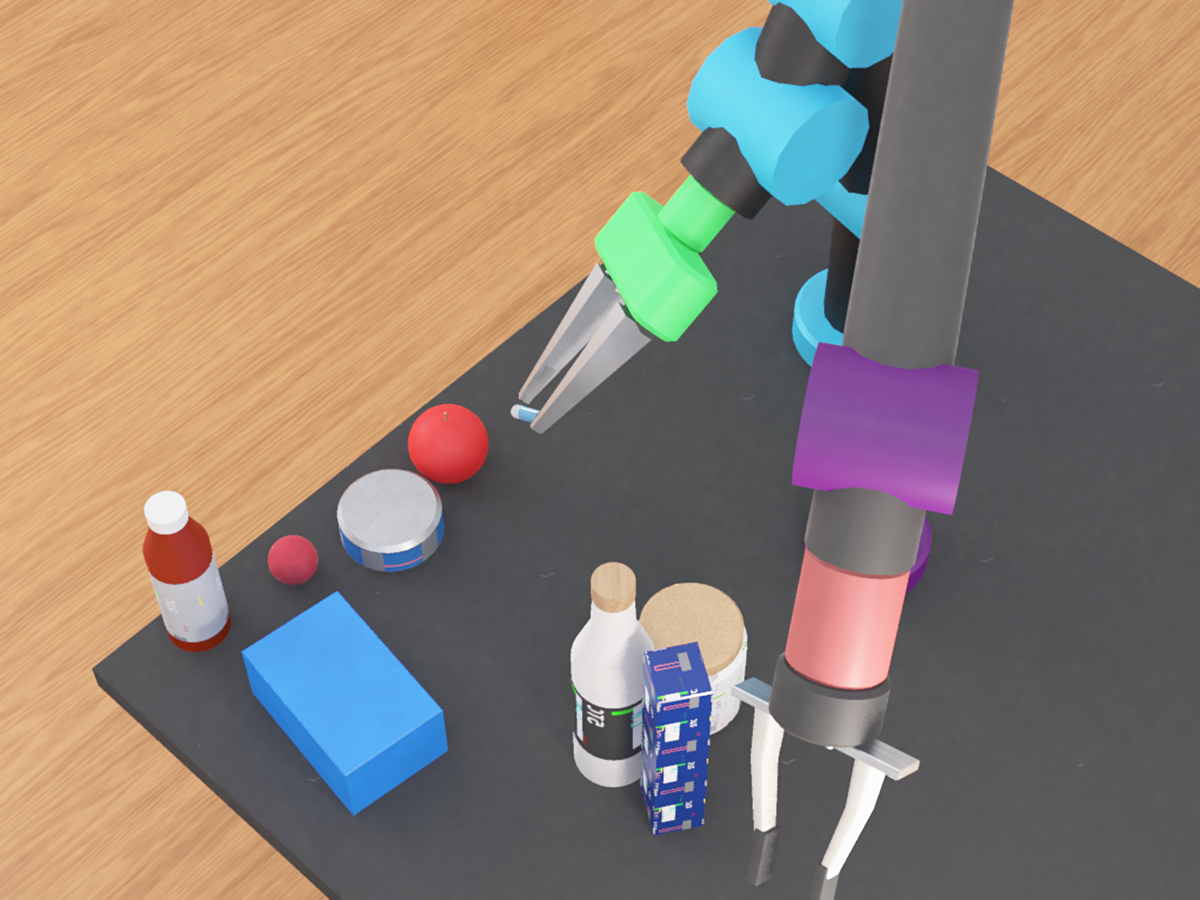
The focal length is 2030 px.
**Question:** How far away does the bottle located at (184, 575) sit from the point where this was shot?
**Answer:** 152 cm

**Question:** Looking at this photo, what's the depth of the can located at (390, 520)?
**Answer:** 164 cm

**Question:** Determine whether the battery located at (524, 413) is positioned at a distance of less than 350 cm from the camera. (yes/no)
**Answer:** yes

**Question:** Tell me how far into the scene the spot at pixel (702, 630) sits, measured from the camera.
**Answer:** 150 cm

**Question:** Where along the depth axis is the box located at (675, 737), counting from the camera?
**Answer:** 140 cm

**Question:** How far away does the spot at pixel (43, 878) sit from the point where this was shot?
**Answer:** 220 cm

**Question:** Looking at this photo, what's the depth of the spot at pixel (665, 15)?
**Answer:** 308 cm

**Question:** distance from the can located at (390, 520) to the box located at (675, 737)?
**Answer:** 36 cm

